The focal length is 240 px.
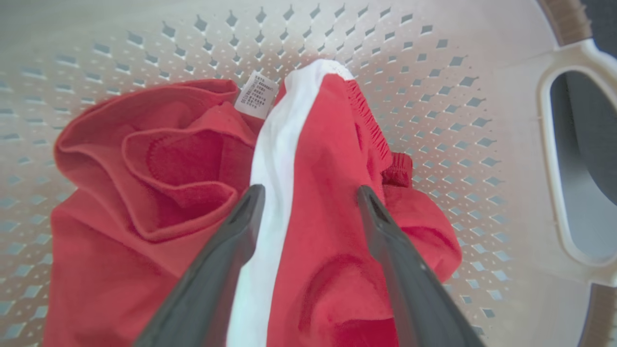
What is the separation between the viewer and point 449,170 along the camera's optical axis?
0.545 ft

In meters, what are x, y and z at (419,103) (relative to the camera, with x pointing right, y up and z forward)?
(0.078, 0.057, 0.165)

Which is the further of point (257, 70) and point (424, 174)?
point (424, 174)

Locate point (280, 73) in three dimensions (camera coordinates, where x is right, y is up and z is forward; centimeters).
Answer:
(-2.1, 8.0, 16.8)

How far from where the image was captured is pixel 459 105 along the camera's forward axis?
0.143 meters

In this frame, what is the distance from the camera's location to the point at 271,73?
0.542 feet

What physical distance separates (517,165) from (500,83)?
0.154 ft

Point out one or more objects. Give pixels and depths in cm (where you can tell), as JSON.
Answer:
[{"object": "perforated basket wall", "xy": [433, 72], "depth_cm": 14.5}, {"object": "clothing", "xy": [169, 158]}]

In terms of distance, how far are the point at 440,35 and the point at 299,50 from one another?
84 mm

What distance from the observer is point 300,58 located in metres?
0.159

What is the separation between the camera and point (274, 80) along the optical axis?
17.2 cm

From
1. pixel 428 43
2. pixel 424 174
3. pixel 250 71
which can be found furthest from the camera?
pixel 424 174

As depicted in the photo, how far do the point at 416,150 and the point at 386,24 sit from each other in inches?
3.66

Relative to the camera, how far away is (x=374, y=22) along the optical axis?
0.439 ft

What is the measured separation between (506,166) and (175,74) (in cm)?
20.2

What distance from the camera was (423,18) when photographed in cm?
12.4

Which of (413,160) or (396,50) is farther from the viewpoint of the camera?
(413,160)

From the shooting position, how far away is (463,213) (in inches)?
6.51
